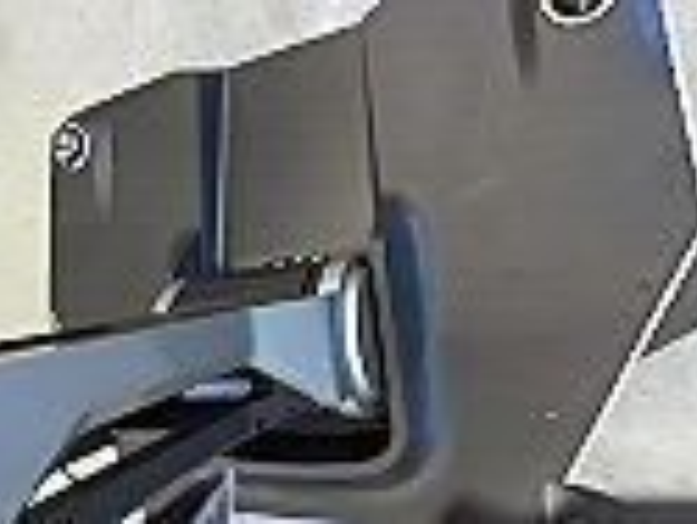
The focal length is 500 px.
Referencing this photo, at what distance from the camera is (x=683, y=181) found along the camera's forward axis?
0.359 meters

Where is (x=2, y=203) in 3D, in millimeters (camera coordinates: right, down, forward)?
(-712, -121, 1000)

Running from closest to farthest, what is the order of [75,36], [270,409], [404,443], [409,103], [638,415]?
1. [270,409]
2. [404,443]
3. [409,103]
4. [638,415]
5. [75,36]

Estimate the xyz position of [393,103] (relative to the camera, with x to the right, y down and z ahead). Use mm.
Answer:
(38, -138, 439)

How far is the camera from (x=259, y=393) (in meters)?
0.312

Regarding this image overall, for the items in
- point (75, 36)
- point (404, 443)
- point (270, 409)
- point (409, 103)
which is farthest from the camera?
point (75, 36)

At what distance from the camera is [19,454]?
153 millimetres

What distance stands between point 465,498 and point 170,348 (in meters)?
0.265

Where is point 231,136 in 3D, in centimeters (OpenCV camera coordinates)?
(-13.1, -14.0, 55.5)

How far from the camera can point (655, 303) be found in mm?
355

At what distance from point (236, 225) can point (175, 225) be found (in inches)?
2.50

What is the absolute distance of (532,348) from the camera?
37.8 cm

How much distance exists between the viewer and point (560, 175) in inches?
15.26

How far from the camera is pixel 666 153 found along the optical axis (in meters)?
0.365

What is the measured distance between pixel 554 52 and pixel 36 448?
0.417 metres

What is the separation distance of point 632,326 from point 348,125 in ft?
0.975

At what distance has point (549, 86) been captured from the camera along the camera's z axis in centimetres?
39.7

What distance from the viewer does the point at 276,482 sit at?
41.6 centimetres

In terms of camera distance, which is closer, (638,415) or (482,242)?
(482,242)

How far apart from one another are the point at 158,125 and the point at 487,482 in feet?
1.553

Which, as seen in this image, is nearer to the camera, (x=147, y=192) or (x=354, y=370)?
(x=354, y=370)

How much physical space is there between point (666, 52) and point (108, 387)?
1.363 ft

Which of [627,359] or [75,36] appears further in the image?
[75,36]
